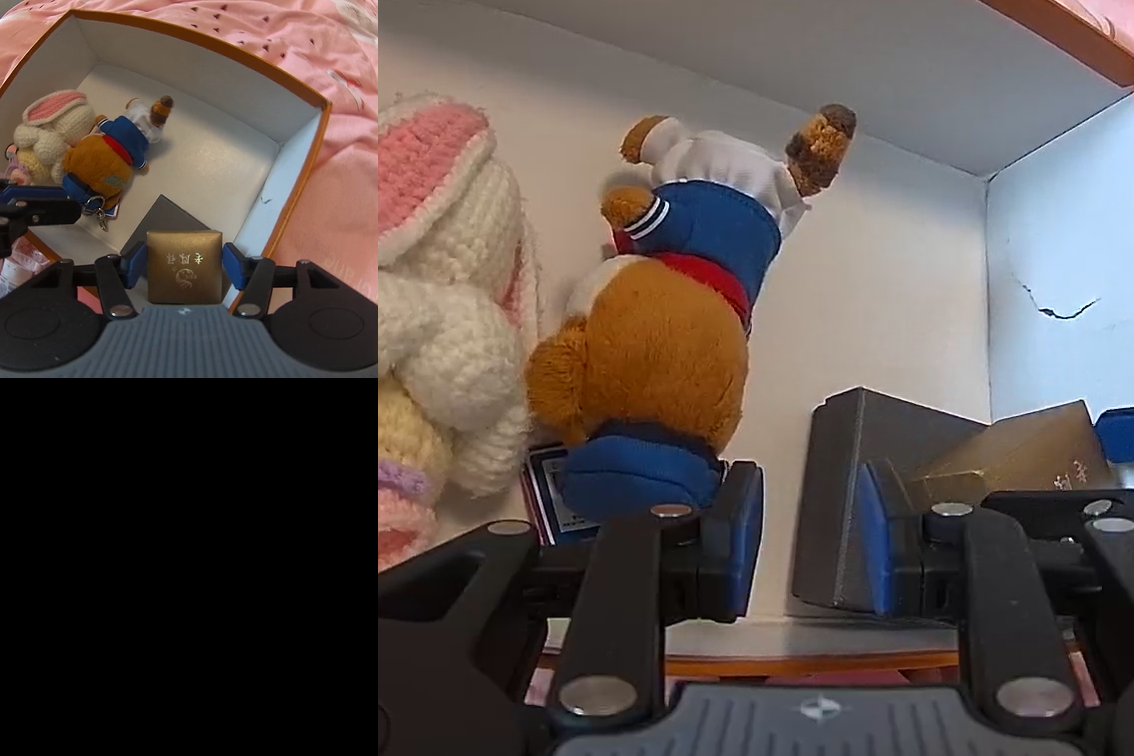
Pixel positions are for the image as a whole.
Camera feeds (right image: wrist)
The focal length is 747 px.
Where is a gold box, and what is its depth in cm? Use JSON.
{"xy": [1026, 450], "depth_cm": 22.7}
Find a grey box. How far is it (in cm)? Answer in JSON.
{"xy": [865, 435], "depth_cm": 24.9}
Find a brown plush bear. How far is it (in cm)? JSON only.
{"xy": [666, 325], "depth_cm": 19.4}
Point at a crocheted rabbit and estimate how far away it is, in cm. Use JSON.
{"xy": [387, 295], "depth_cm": 14.0}
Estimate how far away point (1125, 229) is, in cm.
27.7
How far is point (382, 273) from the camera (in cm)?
14.6
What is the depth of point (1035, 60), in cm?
27.5
